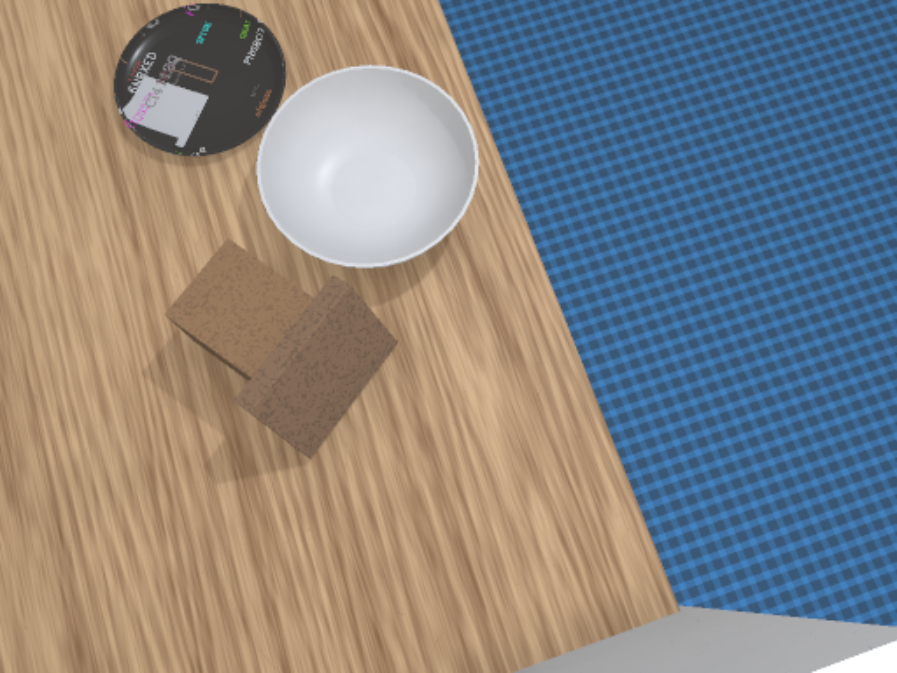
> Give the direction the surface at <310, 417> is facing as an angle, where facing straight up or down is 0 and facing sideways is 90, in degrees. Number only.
66
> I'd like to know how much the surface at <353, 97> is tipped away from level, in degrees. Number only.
56
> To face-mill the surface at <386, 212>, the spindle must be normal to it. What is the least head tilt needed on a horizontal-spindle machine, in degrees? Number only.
90
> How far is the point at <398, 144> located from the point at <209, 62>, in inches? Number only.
8.0
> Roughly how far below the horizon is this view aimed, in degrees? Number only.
74
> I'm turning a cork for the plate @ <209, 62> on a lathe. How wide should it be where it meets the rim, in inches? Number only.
6.2
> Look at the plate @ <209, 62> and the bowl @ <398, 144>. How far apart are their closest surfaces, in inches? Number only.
1.5
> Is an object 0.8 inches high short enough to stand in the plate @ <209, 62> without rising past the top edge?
Nope.
